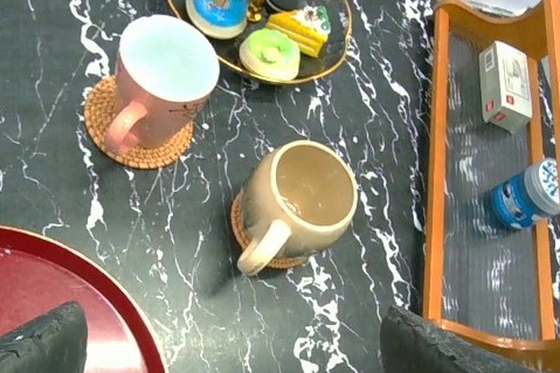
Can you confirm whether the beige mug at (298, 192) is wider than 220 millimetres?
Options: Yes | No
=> No
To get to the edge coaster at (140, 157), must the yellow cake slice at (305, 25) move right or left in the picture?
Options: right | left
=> left
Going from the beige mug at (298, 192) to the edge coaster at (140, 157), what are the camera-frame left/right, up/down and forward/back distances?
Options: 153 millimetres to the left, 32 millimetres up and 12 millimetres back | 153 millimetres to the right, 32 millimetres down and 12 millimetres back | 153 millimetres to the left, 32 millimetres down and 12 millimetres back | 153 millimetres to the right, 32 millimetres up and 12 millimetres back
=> 153 millimetres to the left, 32 millimetres up and 12 millimetres back
